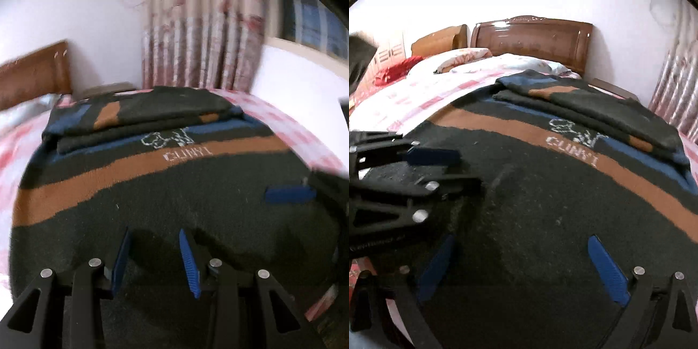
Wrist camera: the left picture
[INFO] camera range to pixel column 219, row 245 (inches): 4.5
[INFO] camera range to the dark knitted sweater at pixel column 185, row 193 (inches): 5.8
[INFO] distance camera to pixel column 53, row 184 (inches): 5.5
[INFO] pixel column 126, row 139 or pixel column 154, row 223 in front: pixel column 154, row 223
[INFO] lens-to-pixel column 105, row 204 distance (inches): 5.1
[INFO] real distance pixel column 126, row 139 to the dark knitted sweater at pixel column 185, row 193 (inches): 4.4
